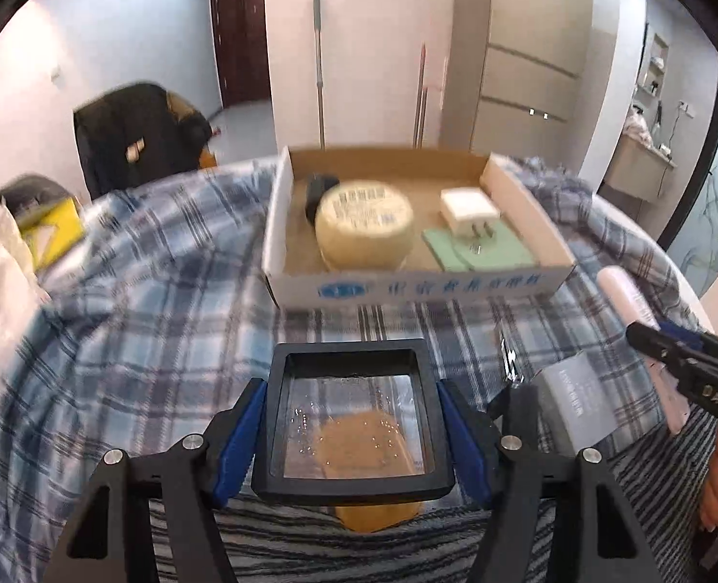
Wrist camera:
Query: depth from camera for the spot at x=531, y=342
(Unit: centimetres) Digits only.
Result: 19
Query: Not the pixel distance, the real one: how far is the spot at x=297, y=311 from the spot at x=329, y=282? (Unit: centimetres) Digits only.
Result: 4
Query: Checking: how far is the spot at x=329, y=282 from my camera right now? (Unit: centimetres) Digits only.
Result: 18
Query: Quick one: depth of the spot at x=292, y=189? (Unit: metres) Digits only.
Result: 0.29
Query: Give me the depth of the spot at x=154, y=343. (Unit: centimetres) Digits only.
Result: 18
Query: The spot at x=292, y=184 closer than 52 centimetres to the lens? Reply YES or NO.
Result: YES
